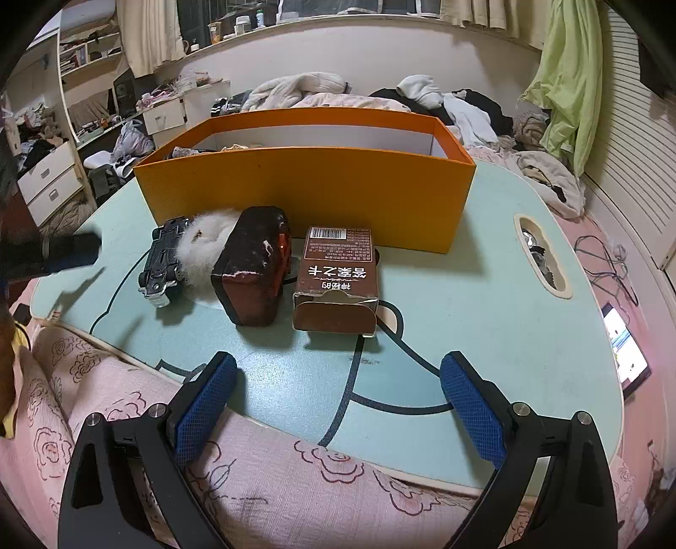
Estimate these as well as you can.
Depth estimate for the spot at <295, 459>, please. Its depth is about 7.6 centimeters.
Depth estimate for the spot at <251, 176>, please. Its depth is about 13.9 centimeters.
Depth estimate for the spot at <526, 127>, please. Its depth is about 71.0 centimeters.
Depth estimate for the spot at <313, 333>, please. Its depth is about 12.8 centimeters.
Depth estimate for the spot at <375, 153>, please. Its depth is about 12.0 centimeters.
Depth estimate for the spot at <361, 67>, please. Its depth is about 94.6 centimeters.
